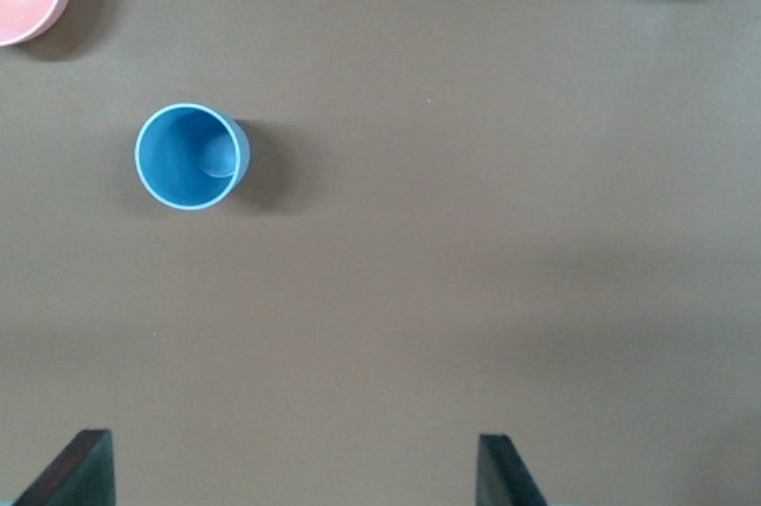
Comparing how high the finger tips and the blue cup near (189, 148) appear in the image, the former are lower.
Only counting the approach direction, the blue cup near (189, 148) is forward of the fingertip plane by 39.9 cm.
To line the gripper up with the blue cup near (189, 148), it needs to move 12.0 cm to the left.
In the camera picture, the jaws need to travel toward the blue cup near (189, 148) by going up.
